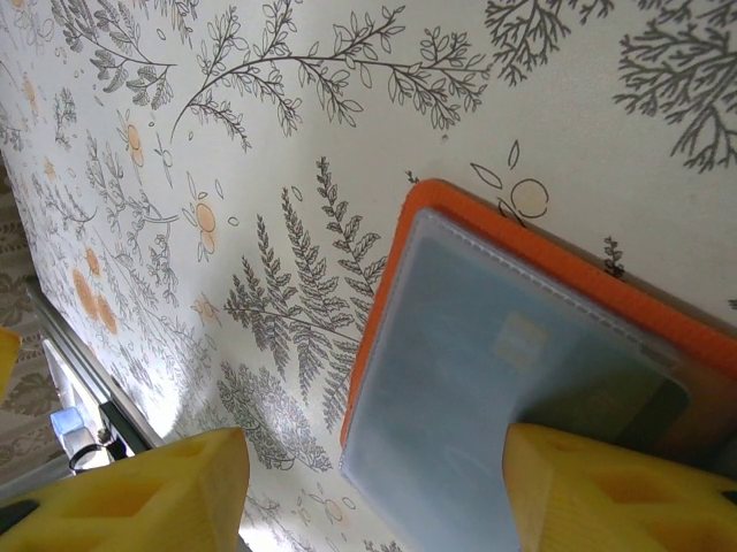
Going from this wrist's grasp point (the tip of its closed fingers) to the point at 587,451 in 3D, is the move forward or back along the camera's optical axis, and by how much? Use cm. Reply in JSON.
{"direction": "back", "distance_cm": 1.8}

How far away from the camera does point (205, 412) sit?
0.768 feet

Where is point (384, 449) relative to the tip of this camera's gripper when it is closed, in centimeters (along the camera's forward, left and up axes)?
(3.2, -0.2, -1.3)

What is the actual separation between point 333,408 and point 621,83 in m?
0.12

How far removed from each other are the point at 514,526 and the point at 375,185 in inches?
3.32

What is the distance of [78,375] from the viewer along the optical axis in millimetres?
425

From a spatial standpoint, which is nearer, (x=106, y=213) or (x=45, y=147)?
(x=106, y=213)

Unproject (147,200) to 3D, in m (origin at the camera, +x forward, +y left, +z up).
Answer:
(0.200, 0.100, 0.034)

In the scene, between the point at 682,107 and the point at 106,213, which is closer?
the point at 682,107

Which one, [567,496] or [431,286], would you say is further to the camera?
[431,286]

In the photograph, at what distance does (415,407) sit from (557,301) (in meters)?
0.05

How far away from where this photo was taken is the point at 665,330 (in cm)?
7.1

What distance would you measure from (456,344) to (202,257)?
12.3cm

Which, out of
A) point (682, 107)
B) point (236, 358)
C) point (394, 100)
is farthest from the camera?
point (236, 358)

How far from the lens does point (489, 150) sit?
8.6cm

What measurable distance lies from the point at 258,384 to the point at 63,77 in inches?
7.32

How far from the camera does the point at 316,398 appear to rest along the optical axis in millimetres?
156

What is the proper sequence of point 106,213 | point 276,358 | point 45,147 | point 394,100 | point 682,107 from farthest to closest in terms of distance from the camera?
point 45,147, point 106,213, point 276,358, point 394,100, point 682,107

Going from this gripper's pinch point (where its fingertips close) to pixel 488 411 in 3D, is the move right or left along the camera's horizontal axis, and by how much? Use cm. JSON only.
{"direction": "right", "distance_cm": 2.4}

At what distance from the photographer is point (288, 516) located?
0.669ft

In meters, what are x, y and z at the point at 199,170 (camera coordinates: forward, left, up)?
(0.161, 0.062, 0.038)

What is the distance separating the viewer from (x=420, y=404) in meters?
0.11

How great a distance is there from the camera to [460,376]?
0.10 metres

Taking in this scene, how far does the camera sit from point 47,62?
23.3 centimetres

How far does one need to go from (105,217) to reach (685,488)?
27.3cm

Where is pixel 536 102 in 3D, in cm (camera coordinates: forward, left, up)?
(7.7, -2.8, 3.0)

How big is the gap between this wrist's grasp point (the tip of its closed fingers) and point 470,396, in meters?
0.02
